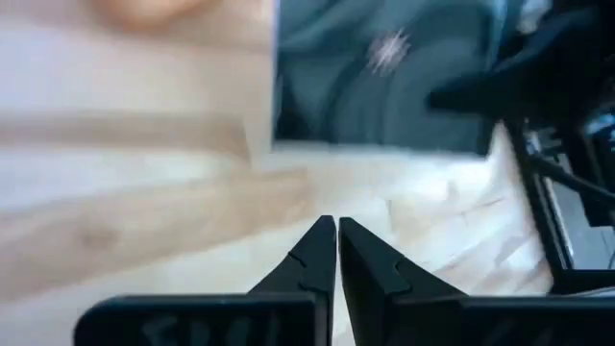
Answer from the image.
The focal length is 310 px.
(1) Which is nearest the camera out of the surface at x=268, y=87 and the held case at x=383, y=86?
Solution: The held case at x=383, y=86 is closest.
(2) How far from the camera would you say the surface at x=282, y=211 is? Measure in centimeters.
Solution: It's about 23.5 centimeters away.
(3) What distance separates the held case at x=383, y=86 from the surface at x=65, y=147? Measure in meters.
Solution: ~0.179 meters
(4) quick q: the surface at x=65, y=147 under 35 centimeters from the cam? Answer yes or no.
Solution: yes
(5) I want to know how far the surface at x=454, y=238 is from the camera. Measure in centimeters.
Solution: The depth is 37.4 centimeters.
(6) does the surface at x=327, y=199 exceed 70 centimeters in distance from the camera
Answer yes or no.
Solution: no
